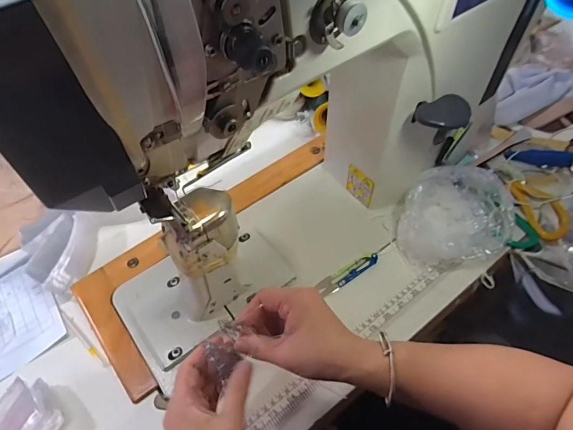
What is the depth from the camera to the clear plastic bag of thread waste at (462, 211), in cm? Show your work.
Edge pixels: (395, 213), (515, 213)
Real span across the view ≈ 15.8 cm
Span in pixels = 515 − 395 = 120 px
Focal length ≈ 410 px
Depth = focal length × real span / span in pixels = 410 × 15.8 / 120 = 54.0 cm
